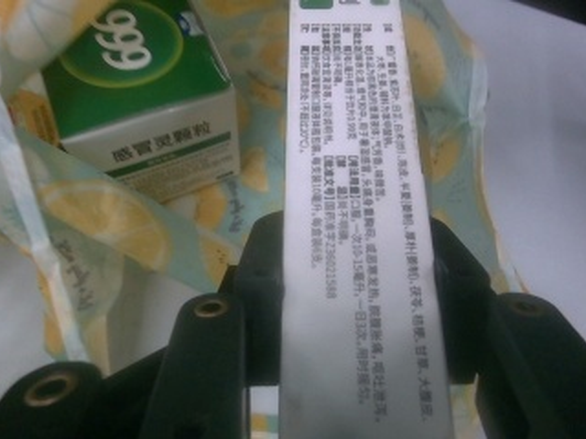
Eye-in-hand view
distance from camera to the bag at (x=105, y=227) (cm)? 16.0 cm
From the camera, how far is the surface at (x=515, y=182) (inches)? 10.8 in
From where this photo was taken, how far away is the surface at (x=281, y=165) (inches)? 9.9 in
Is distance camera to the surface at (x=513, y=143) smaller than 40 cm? Yes
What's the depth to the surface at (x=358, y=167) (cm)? 7.4 cm
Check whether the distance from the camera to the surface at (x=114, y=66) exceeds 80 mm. Yes
